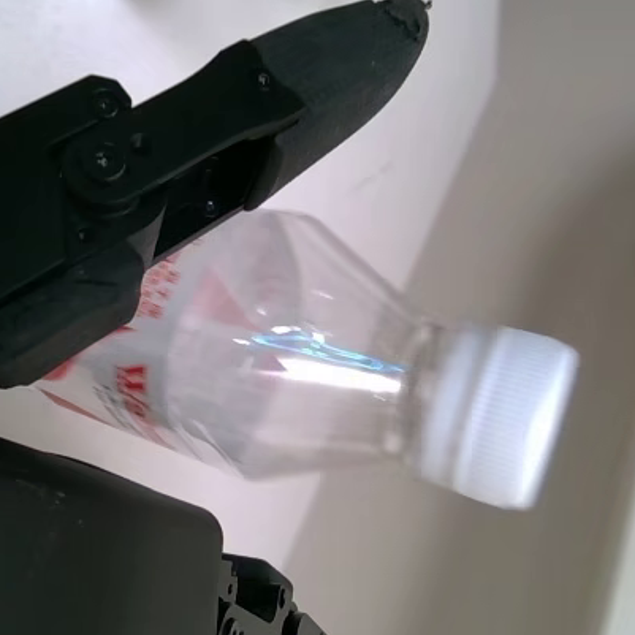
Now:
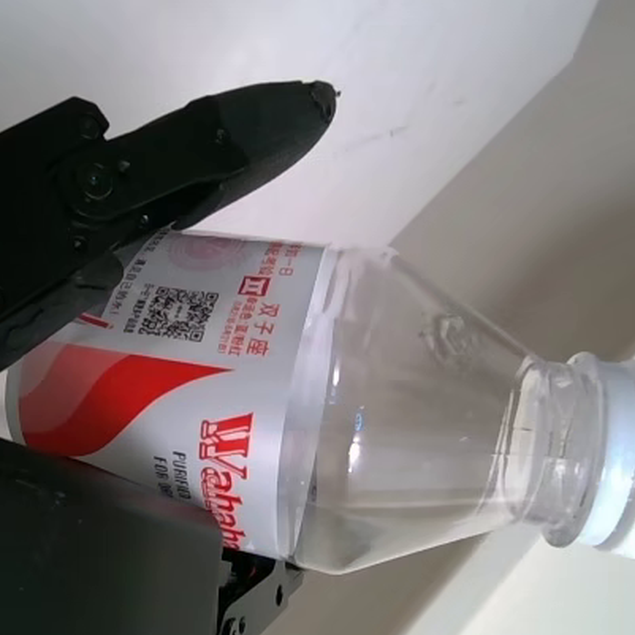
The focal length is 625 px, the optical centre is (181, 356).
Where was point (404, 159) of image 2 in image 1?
[396, 192]
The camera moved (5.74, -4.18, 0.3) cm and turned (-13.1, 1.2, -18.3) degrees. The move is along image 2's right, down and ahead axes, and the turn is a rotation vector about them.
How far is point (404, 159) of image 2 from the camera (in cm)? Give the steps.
Same point in image 1: (396, 192)
Lens distortion: small
Corrected for the turn = (396, 192) rotated by (13.1, -1.2, 18.3) degrees = (465, 114)
Disparity in x = 465 - 404 = 61 px
Pixels from centre = 465 - 181 = 284 px
Depth = (focal length * move right - pixels from centre * move ahead) / disparity = (625 * 5.74 - 284 * 0.3) / 61 = (3587.5 - 85.2) / 61 = 3502.3 / 61 = 57.4 cm
